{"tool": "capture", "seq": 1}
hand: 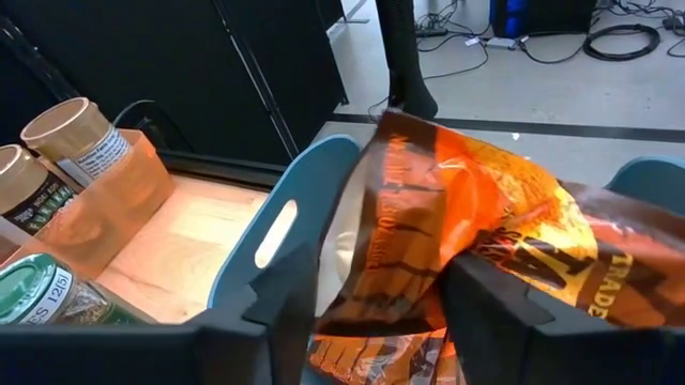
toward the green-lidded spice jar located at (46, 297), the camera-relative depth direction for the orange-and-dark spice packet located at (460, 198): farther
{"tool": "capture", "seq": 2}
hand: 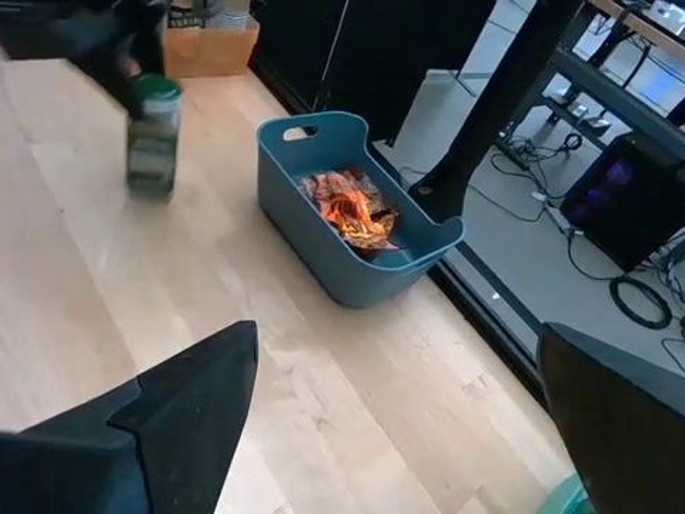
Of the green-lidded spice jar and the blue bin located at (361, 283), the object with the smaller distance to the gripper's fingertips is the blue bin.
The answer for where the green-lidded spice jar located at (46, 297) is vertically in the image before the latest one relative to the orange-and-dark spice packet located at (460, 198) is down.
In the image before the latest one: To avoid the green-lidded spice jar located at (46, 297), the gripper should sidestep right.
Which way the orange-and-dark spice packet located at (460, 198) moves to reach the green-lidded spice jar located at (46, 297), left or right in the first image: left.
